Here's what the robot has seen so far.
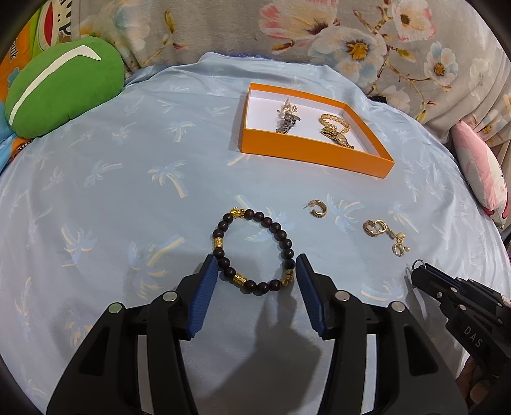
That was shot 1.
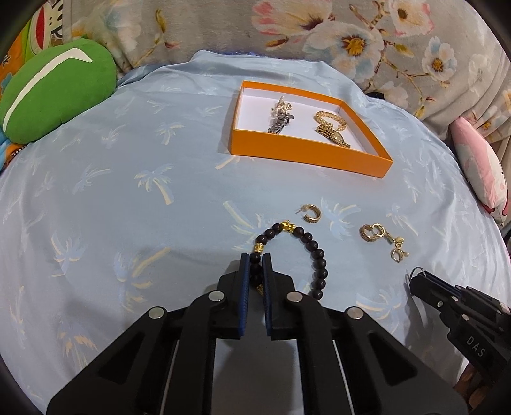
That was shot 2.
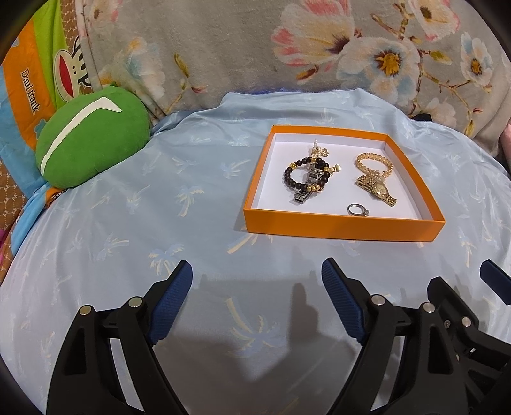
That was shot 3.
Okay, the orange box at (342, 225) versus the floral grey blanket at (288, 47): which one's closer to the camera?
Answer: the orange box
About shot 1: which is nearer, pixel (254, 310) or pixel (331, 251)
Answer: pixel (254, 310)
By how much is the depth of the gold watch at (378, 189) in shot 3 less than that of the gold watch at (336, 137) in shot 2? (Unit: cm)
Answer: 5.8 cm
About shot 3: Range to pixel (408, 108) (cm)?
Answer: ~34.5 cm
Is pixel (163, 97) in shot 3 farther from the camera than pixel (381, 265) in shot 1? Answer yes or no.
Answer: yes
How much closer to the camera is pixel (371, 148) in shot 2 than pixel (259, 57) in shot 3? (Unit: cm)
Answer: 8.4 cm
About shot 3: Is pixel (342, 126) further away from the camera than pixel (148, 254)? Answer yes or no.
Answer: yes
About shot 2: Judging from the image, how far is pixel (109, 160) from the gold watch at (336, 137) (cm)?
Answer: ~30.4 cm
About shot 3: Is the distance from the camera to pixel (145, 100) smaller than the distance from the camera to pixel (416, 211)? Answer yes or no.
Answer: no
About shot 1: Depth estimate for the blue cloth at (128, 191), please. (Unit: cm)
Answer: ~15.5 cm
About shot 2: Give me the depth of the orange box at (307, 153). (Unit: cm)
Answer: ~20.5 cm
